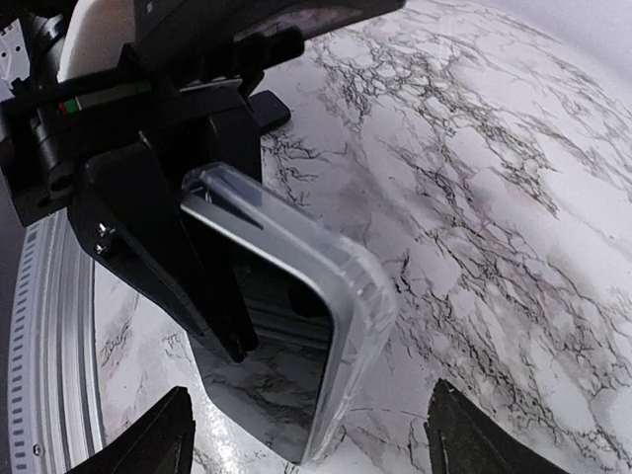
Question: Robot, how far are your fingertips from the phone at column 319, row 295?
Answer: Roughly 45 millimeters.

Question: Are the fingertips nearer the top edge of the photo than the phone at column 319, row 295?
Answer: No.

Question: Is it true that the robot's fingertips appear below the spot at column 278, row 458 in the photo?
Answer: No.

